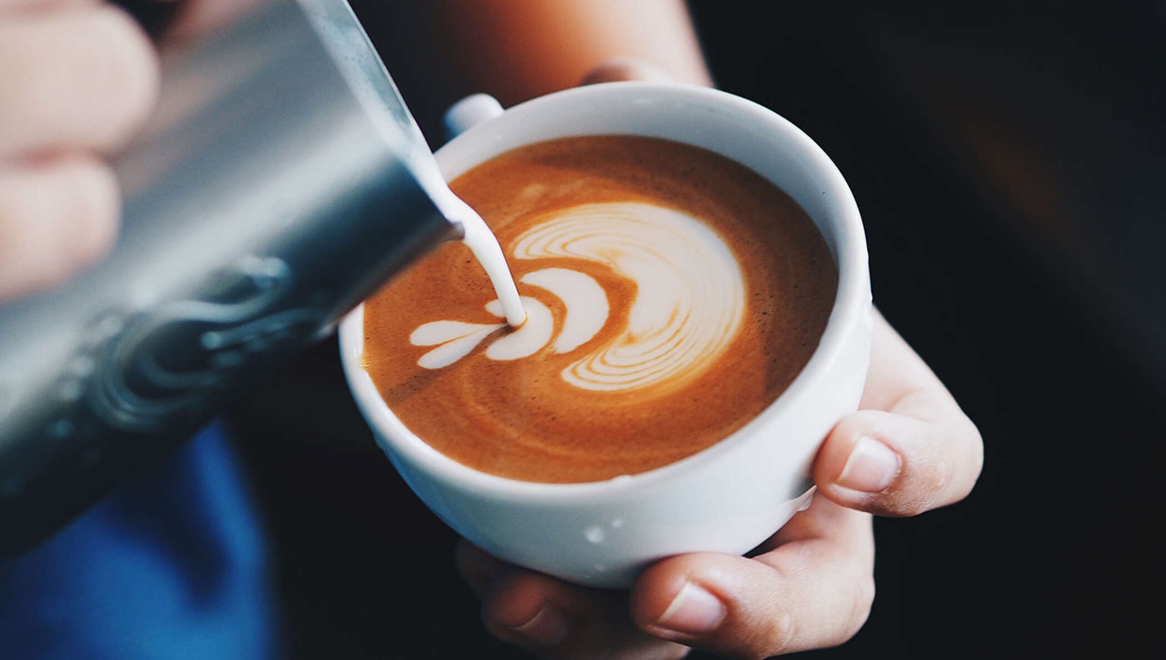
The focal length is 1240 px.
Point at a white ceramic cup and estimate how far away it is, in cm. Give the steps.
Pixel: (689, 484)
Endpoints: (577, 582), (745, 101)
Size in the image = sqrt((745 - 577)^2 + (582 - 101)^2) = 509 px
Physical size ≈ 9.5 cm
Distance from the camera = focal length * physical size / size in the image = 1240 * 9.5 / 509 = 23.1 cm
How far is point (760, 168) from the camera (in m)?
0.275
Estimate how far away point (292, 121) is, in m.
0.191
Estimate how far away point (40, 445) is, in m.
0.197
